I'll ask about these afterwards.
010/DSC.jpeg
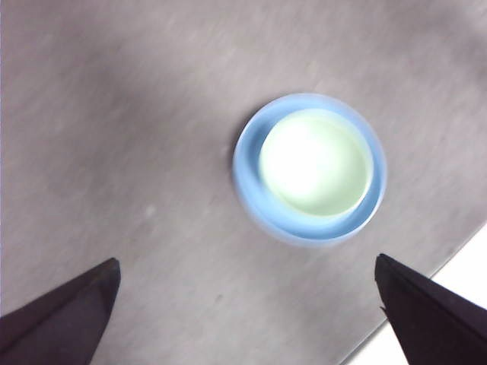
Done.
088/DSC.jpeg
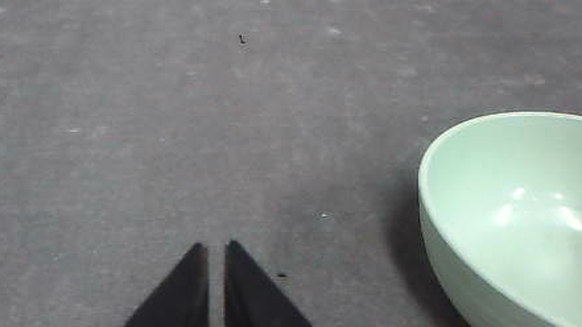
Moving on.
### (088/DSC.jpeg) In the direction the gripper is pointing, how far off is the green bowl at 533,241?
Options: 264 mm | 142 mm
142 mm

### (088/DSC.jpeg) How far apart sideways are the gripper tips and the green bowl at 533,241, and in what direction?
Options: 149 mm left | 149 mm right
149 mm right

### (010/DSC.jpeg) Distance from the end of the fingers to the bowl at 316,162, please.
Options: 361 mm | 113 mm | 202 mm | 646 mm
361 mm

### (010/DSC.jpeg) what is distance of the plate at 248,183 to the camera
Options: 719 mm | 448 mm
448 mm

